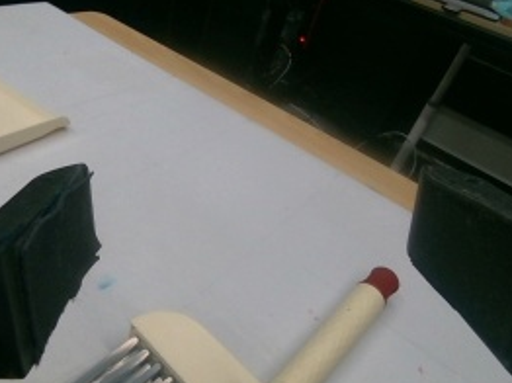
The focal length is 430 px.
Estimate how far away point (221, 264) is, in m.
0.30
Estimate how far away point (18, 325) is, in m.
0.07
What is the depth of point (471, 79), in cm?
142.2
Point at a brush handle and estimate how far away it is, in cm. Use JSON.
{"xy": [299, 378], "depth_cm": 22.8}
